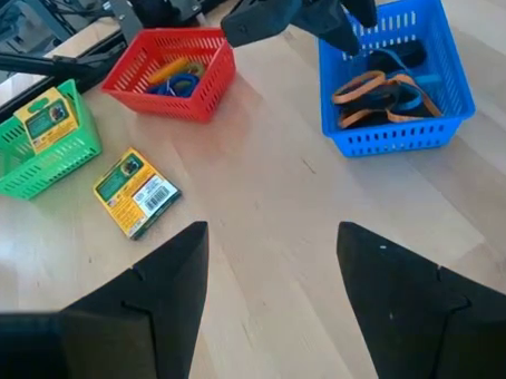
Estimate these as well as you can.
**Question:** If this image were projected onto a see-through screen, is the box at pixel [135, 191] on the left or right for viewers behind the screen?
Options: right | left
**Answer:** right

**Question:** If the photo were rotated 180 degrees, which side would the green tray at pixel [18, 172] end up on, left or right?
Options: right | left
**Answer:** right

